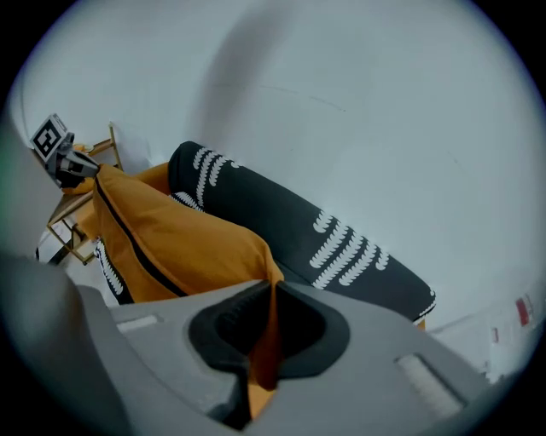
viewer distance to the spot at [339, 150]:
12 inches
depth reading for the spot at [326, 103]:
10 inches
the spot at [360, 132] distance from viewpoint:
10 inches
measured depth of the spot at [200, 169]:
21 inches
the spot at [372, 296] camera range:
15 inches
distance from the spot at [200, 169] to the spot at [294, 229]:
19 inches
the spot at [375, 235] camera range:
15 inches
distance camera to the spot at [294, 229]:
17 inches
